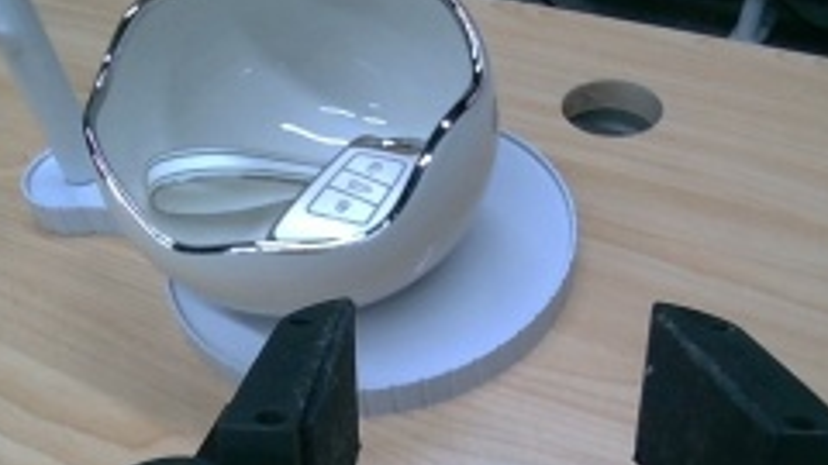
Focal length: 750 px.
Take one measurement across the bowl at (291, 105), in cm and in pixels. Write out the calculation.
True size: about 13.1 cm
Opposite edges: (84, 124), (495, 124)
Size in the image = 495 - 84 = 411 px
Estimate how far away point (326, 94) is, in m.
0.297
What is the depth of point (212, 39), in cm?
27.4
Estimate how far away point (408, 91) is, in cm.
28.3
